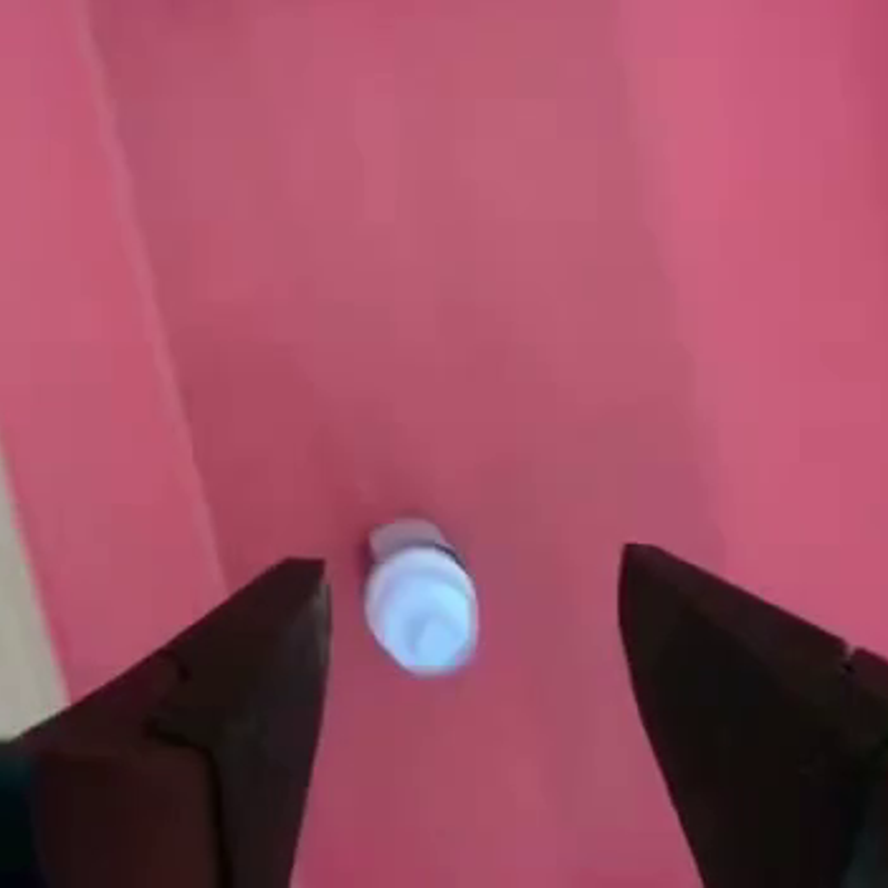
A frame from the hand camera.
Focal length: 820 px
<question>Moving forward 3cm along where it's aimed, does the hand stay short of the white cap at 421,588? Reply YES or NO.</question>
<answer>NO</answer>
